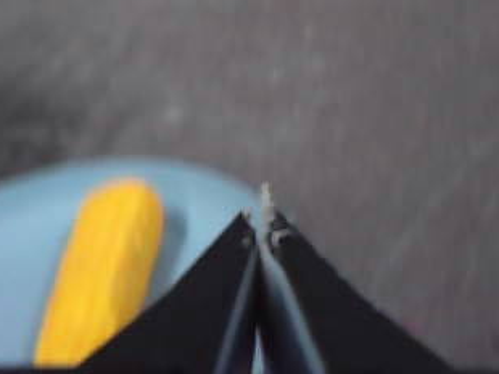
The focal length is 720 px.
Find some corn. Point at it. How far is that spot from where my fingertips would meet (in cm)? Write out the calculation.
Where the fingertips would meet: at (259, 228), depth ≈ 13.4 cm
Corn: at (103, 274), depth ≈ 30.4 cm
Forward = object depth − fingertip depth = 30.4 − 13.4 = 17.0 cm
Right of the fingertips ≈ -6.5 cm
Down from the fingertips ≈ 5.2 cm
Straight-line distance = √(forward² + right² + down²) = √(17.0² + (-6.5)² + 5.2²) = 18.9 cm
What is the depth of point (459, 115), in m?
0.470
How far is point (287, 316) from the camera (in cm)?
9.5
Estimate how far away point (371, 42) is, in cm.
58.5
